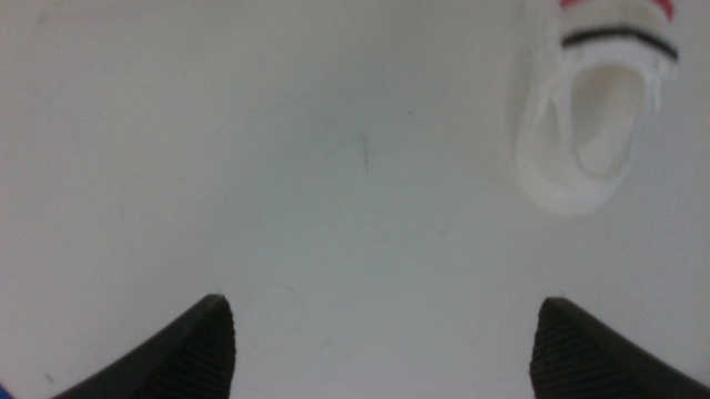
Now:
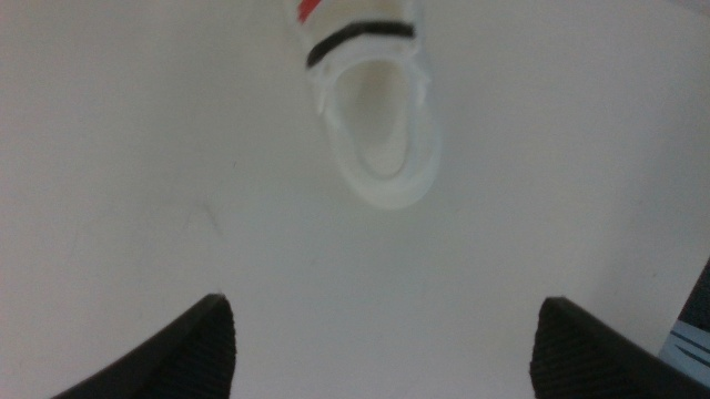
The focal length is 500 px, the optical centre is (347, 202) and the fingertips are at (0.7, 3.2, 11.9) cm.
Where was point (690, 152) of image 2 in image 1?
out of view
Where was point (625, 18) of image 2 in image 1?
out of view
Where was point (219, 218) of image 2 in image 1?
[371, 156]
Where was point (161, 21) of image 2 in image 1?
out of view
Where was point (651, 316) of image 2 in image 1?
out of view
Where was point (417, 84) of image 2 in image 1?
[647, 106]
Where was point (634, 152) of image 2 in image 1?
out of view
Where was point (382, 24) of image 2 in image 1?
[651, 38]
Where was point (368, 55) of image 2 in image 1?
[627, 59]
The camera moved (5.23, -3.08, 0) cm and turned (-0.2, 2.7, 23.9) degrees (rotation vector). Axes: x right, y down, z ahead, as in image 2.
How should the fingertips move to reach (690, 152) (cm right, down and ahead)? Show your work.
Same point in image 1: out of view, so can't triangulate
Depth by eye: about 21.1 cm
Right of the camera = (x - centre x) * depth / focal length = (690 - 347) * 21.1 / 500 = 14.5 cm
Down from the camera = (y - centre y) * depth / focal length = (152 - 202) * 21.1 / 500 = -2.1 cm
Offset = (right, down, depth) - fingertips = (14.5, -2.1, 21.1) - (0.7, 3.2, 11.9) = (13.8, -5.3, 9.2) cm
If I closed now, would that point be between the fingertips? no
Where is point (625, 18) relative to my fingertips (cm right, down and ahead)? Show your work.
Same point in image 1: out of view, so can't triangulate
Depth by eye: about 20.8 cm
Right of the camera = (x - centre x) * depth / focal length = (625 - 347) * 20.8 / 500 = 11.6 cm
Down from the camera = (y - centre y) * depth / focal length = (18 - 202) * 20.8 / 500 = -7.7 cm
Offset = (right, down, depth) - fingertips = (11.6, -7.7, 20.8) - (0.7, 3.2, 11.9) = (10.9, -10.9, 8.9) cm
If I closed now, would that point be between the fingertips? no
